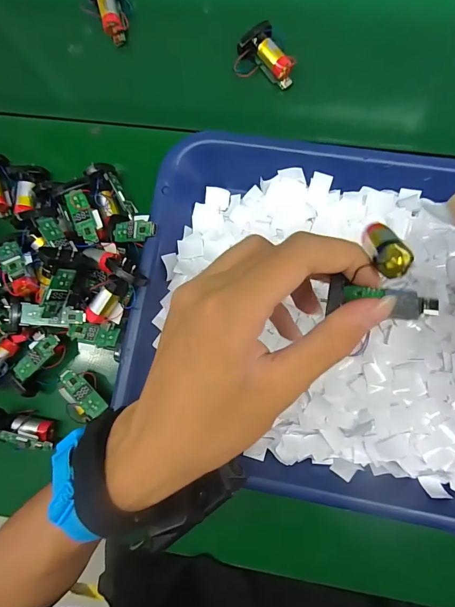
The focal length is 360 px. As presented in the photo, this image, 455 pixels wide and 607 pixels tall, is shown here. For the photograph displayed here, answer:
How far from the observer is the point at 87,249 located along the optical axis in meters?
0.282

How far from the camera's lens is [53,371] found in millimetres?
294

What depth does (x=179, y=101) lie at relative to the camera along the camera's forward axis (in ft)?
2.420

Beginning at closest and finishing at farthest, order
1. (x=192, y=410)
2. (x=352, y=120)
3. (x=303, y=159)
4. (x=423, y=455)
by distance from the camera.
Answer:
(x=192, y=410) → (x=423, y=455) → (x=303, y=159) → (x=352, y=120)

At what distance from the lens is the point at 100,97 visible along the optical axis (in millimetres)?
631

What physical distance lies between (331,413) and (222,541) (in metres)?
0.132

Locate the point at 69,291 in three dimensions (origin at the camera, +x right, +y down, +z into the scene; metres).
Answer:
(-0.114, -0.009, 0.267)

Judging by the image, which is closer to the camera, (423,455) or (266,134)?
(423,455)

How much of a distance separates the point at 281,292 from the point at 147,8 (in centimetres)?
72.4

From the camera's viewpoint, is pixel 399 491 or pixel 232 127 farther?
pixel 232 127

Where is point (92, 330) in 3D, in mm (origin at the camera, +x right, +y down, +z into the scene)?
(-103, 21, 279)

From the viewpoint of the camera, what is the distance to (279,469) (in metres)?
0.245

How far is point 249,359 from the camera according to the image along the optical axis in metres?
0.149

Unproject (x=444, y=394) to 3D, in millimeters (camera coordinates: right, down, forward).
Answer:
(150, 63, 238)

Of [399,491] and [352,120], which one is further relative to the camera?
[352,120]

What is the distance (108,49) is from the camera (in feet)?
2.035

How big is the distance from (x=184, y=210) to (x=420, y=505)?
0.897 feet

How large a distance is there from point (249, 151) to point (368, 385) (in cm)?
19.7

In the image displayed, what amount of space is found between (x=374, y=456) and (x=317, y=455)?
0.137ft

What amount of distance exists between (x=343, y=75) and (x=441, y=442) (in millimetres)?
780

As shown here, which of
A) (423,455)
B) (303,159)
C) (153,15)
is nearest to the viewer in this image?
(423,455)

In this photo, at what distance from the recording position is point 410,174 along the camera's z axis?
10.32 inches

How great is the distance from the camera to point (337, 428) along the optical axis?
25.4cm
